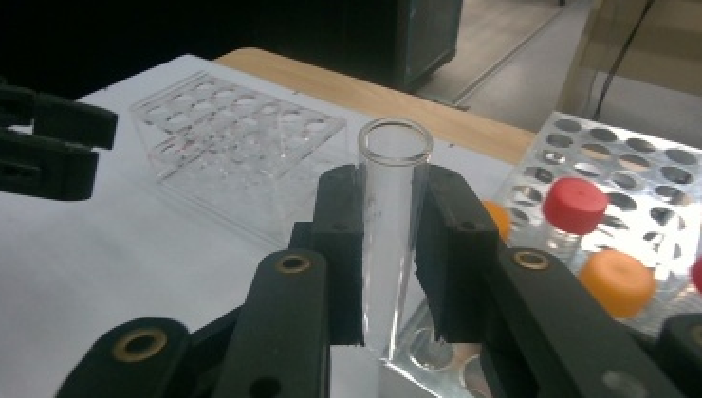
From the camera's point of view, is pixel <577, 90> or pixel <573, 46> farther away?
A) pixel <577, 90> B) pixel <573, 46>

B

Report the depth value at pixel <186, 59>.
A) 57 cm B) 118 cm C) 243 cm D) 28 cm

A

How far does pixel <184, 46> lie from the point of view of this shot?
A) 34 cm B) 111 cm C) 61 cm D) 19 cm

B

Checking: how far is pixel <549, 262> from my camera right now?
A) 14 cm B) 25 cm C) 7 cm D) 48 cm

C

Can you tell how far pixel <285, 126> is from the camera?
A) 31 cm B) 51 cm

A

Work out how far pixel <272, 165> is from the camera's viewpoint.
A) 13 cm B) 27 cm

B

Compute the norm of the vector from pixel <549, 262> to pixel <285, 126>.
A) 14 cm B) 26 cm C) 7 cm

B

